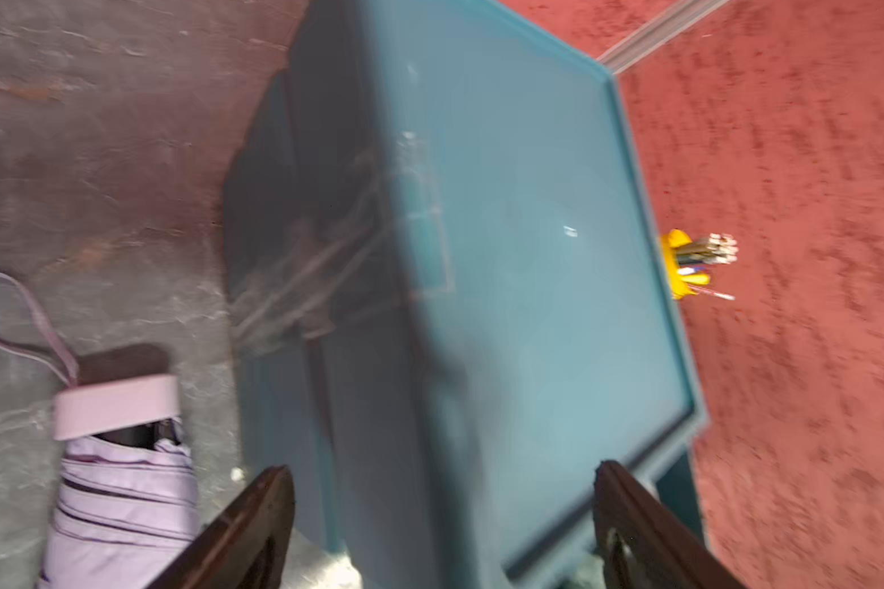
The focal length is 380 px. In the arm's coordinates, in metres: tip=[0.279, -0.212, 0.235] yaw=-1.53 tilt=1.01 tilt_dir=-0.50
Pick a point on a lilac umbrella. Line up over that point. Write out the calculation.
Lilac umbrella: pixel (126, 494)
Going straight down, the gripper lands at: (395, 471)
Offset right in the picture ≈ -0.054 m
Offset up in the picture ≈ -0.023 m
Picture right, in the arm's axes = (cos(yaw), sin(yaw)) = (cos(-1.53), sin(-1.53)) = (0.041, -0.999)
Picture up, in the arm's axes = (-sin(yaw), cos(yaw)) = (0.999, 0.041)
Move = offset right * picture right + offset up * picture up = -0.054 * (0.041, -0.999) + (-0.023) * (0.999, 0.041) = (-0.025, 0.053) m
Target = tip + move = (0.279, -0.212) + (-0.025, 0.053) = (0.254, -0.159) m
Length of the move = sqrt((-0.025)^2 + 0.053^2) = 0.059 m
Lined up before the move (within 0.02 m)? 0.059 >= 0.02, so no
